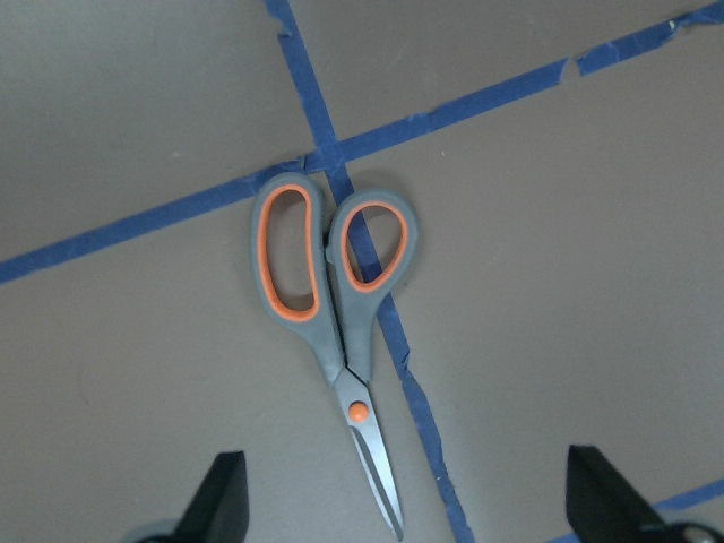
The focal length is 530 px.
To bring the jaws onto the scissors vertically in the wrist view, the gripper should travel 2.1 cm up.
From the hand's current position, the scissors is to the left.
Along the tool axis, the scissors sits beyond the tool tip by 9.2 cm.
